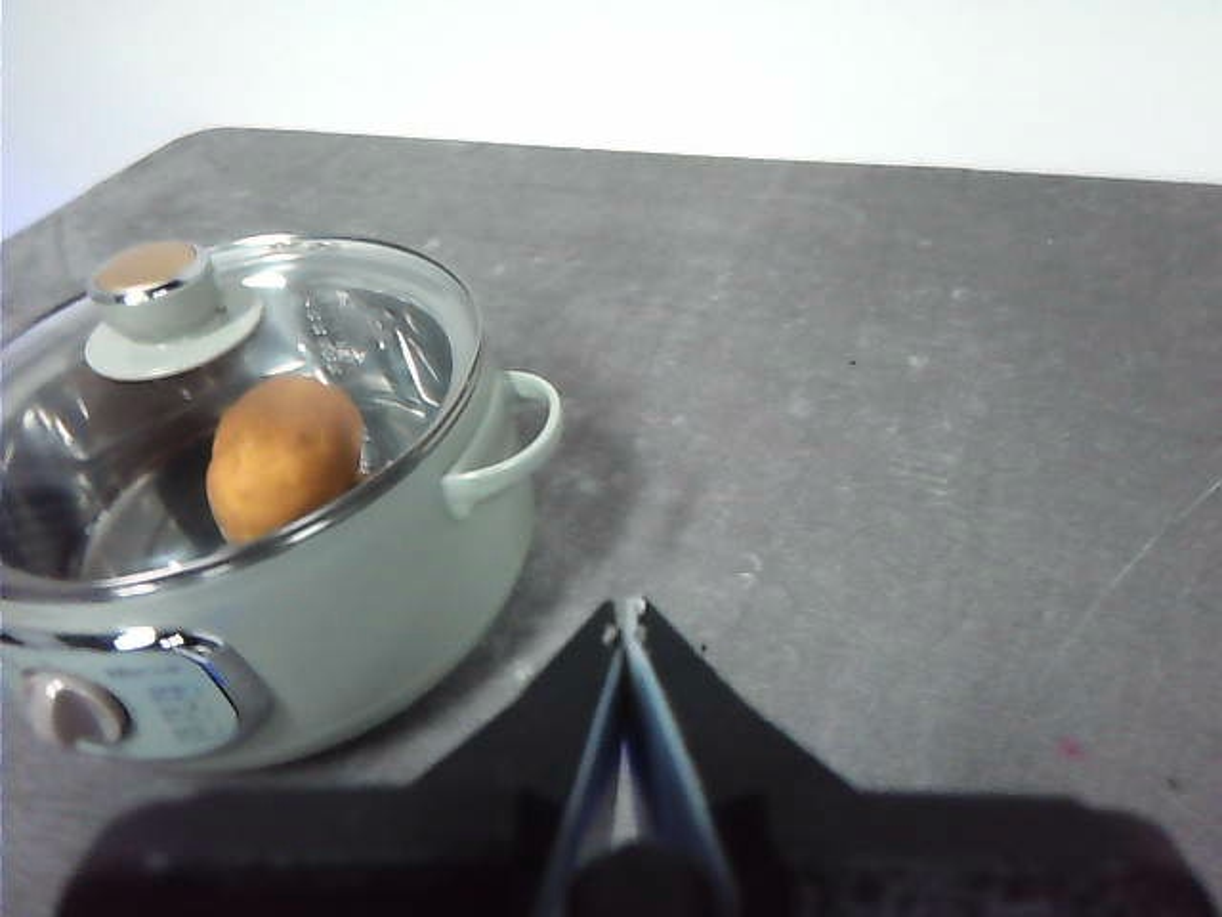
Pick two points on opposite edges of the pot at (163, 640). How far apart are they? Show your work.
Physical size ≈ 24.8 cm
Opposite edges: (280, 235), (280, 761)
Size in pixels = 761 - 235 = 526 px
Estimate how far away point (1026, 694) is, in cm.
37.6
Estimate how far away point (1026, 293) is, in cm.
59.2
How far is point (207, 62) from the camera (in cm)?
93.1
